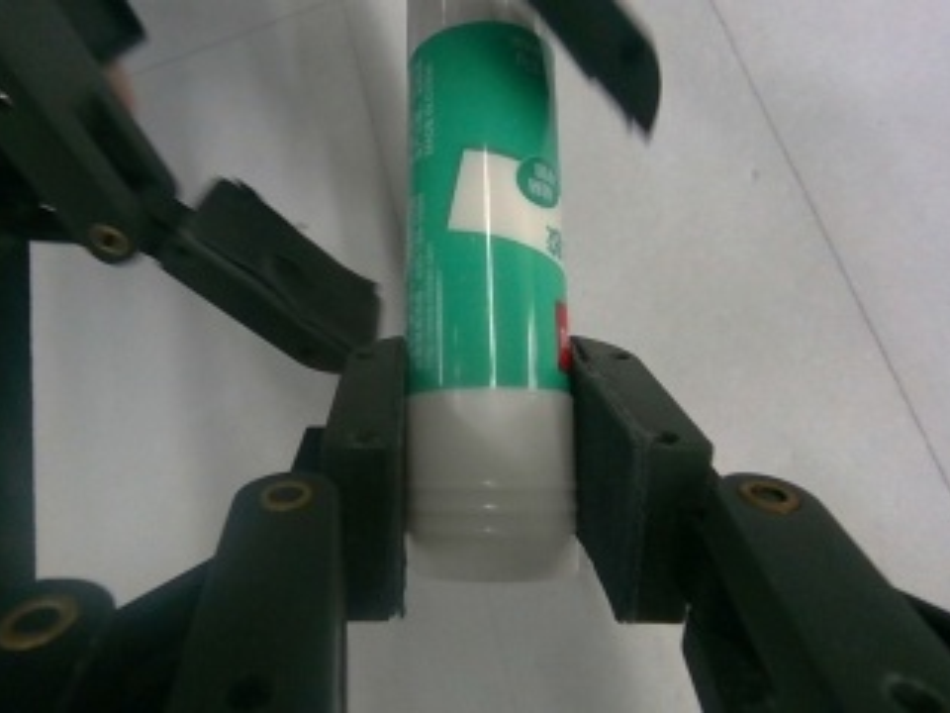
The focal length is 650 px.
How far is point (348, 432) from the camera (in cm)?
7.1
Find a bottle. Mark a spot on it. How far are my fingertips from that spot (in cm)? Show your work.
Where the fingertips would meet: at (480, 393), depth ~ 11.2 cm
Bottle: at (488, 337), depth ~ 7.5 cm
Forward = object depth - fingertip depth = 7.5 - 11.2 = -3.7 cm
Right of the fingertips ~ -0.2 cm
Down from the fingertips ~ -0.9 cm
Distance = sqrt(forward**2 + right**2 + down**2) = sqrt((-3.7)**2 + (-0.2)**2 + (-0.9)**2) = 3.8 cm
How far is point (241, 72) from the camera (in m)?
0.186
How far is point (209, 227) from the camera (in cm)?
10.5
